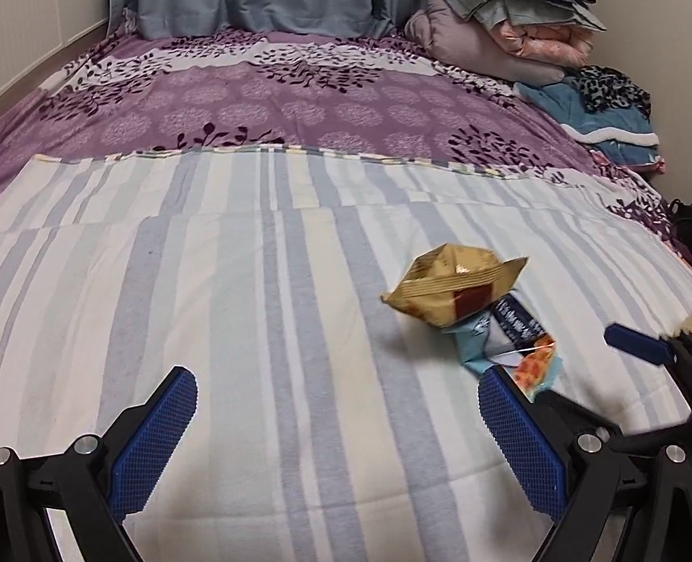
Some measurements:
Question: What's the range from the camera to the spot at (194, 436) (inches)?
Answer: 6.9in.

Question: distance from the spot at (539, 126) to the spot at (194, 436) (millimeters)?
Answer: Just about 1035mm.

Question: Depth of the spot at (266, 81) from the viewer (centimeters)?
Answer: Estimated at 68.8cm.

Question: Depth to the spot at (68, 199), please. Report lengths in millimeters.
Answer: The camera is 347mm from the spot at (68, 199).

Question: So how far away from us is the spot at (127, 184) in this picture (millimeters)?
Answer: It's roughly 385mm from the lens.

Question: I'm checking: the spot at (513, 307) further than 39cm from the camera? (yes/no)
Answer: No.

